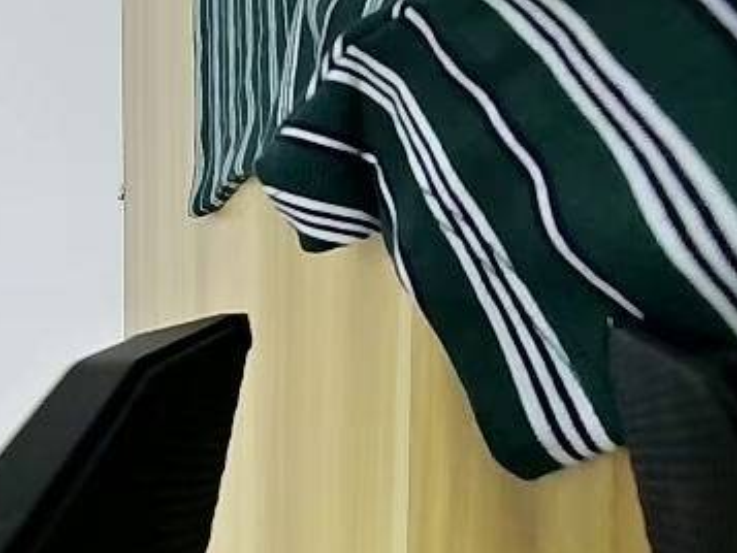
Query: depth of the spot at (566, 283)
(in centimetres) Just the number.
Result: 11
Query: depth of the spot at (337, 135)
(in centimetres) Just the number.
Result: 16
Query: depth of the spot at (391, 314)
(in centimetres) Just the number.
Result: 17
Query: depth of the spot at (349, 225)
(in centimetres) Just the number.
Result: 17
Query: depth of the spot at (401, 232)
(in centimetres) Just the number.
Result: 14
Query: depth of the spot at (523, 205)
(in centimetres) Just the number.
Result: 11
